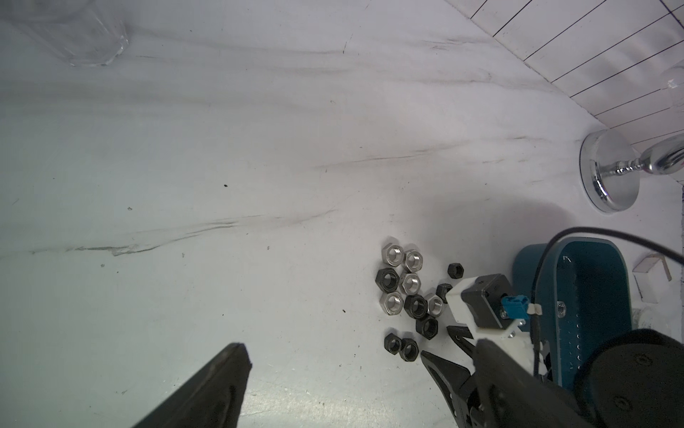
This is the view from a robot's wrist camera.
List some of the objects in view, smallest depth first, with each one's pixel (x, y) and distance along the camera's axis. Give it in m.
- silver hex nut: [392, 303], 0.279 m
- black hex nut: [387, 279], 0.281 m
- silver hex nut: [392, 254], 0.287 m
- black hex nut: [455, 270], 0.310 m
- teal plastic bin: [583, 293], 0.378 m
- chrome metal stand: [607, 160], 0.433 m

